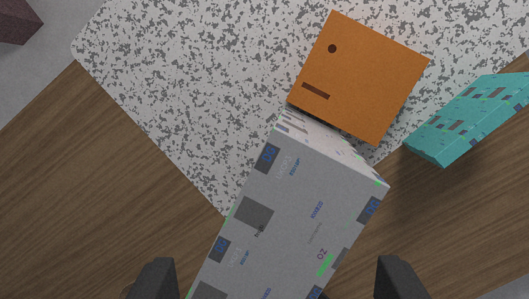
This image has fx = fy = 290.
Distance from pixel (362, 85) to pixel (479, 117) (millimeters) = 126
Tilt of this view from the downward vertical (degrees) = 14
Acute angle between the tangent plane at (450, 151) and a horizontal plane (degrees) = 0
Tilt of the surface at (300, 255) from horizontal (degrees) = 0
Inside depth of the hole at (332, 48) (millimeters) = 9
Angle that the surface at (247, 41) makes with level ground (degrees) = 0
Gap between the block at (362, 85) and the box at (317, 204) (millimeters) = 8
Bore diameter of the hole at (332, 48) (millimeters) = 10
